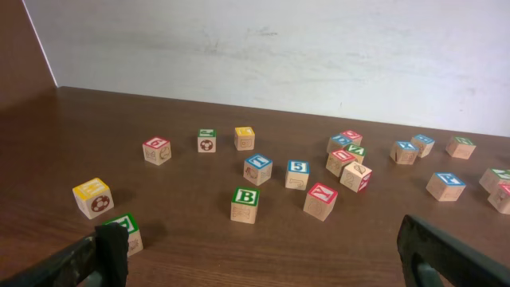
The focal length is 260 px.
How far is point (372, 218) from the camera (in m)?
0.34
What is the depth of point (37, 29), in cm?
59.4
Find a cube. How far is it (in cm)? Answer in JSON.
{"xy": [92, 194], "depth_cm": 29.8}
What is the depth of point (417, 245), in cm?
7.9
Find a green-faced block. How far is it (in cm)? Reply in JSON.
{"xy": [247, 194], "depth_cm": 32.0}
